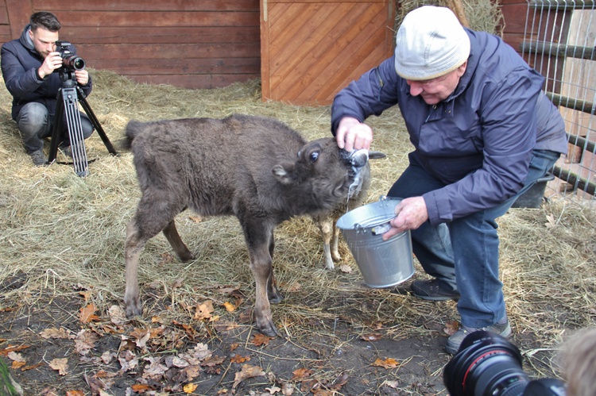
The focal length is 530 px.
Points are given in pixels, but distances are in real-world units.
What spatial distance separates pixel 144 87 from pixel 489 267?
8063 mm

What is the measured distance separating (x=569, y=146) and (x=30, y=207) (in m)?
6.30

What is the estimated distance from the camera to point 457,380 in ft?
6.21

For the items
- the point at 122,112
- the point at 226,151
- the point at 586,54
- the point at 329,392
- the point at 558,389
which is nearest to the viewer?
the point at 558,389

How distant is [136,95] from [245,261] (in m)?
5.71

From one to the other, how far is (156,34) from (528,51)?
21.6ft

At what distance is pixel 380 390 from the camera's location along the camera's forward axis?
319 cm

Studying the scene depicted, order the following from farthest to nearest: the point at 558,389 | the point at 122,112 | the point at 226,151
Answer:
the point at 122,112, the point at 226,151, the point at 558,389

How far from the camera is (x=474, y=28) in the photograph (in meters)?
7.68

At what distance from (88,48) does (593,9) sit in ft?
27.0

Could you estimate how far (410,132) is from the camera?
3586mm

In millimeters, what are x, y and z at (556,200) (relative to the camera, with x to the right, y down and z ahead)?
(2835, 26, 5789)

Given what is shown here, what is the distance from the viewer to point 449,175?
353cm

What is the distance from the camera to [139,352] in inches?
138

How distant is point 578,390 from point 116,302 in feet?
11.7

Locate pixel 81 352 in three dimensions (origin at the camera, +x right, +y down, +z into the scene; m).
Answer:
(-1.42, 1.01, 3.46)

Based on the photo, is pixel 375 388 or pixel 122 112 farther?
pixel 122 112

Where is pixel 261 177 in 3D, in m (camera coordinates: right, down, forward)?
(-0.27, -0.15, 3.91)

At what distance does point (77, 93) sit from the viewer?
6480mm

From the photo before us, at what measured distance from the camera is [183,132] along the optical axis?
409 centimetres

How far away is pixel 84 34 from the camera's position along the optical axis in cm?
971

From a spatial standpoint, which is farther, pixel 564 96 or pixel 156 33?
pixel 156 33

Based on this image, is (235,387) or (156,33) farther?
(156,33)
